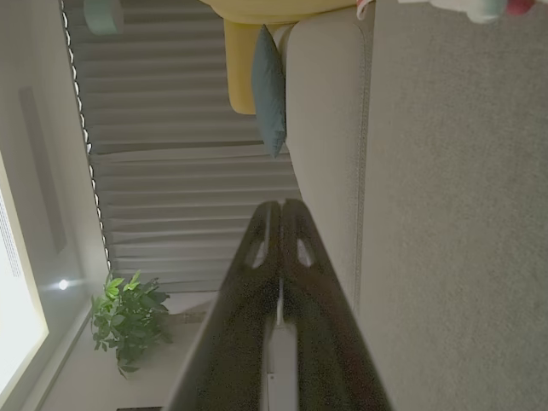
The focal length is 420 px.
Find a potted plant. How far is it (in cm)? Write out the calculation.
Position in the image: (127, 309)
Edge pixels: (127, 283), (134, 371)
Size in the image = √((134 − 127)² + (371 − 283)²) = 88 px
Real size ≈ 73.0 cm
Distance = focal length × real size ÷ size in the image = 420 × 73.0 ÷ 88 = 348.4 cm
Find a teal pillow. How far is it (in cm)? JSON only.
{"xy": [267, 72], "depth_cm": 177.6}
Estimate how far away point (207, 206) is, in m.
4.173
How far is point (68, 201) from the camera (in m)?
4.081
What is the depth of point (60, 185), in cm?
399.6
